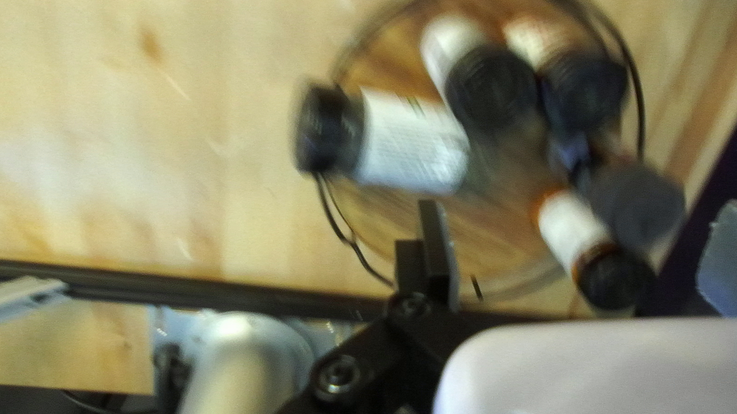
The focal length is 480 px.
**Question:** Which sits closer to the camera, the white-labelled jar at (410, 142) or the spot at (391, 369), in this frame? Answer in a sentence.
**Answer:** The closer one is the spot at (391, 369).

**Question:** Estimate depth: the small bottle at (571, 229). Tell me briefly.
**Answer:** Looks like 32.9 centimeters.

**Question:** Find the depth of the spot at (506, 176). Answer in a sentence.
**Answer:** The depth is 37.4 centimeters.

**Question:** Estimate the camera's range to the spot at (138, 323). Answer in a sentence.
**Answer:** I'd say 46.0 centimeters.

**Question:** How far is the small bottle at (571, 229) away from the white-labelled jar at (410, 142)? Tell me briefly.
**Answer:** Best guess: 13.5 centimeters.

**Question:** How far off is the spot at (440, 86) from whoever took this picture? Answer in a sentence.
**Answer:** It's about 26.1 centimeters away.

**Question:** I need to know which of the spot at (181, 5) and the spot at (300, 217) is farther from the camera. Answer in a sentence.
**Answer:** The spot at (300, 217) is further.

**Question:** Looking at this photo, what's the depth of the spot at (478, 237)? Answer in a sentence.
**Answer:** It's roughly 40.1 centimeters from the lens.

